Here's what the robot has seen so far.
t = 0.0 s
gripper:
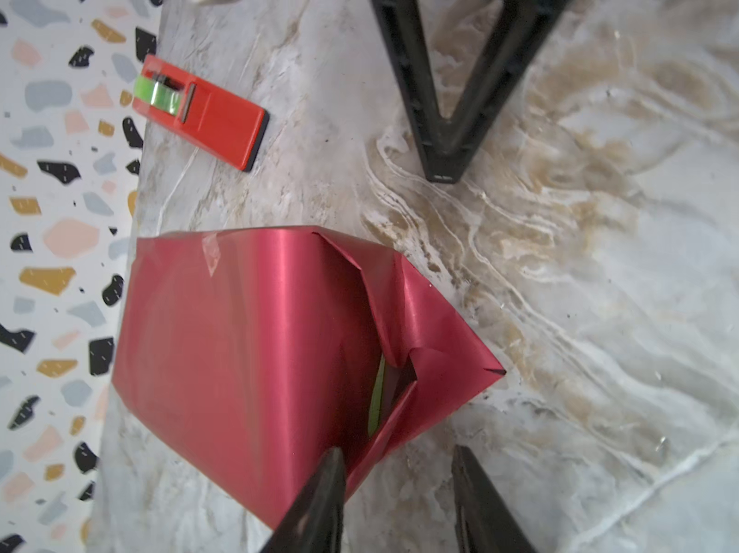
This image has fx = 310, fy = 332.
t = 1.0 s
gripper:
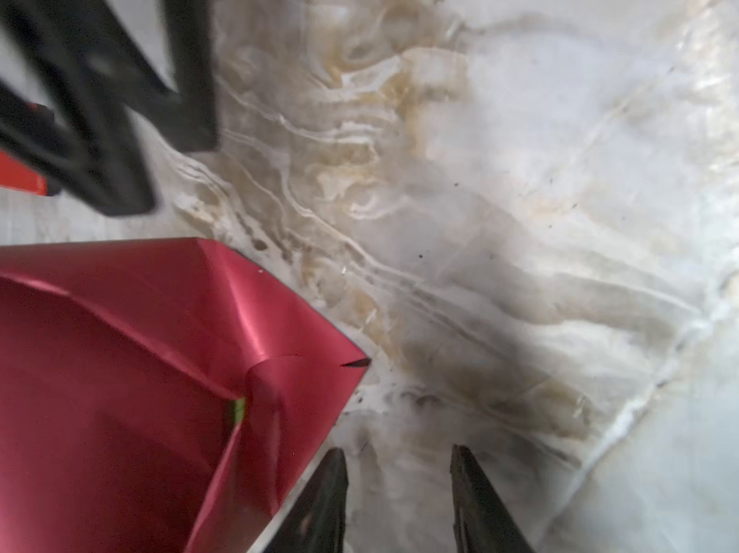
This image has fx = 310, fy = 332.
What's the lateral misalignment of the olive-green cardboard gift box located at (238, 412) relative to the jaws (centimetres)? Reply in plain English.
Should be 6.4 cm left.
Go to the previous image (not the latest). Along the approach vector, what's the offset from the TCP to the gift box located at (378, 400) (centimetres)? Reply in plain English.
8.2 cm or so.
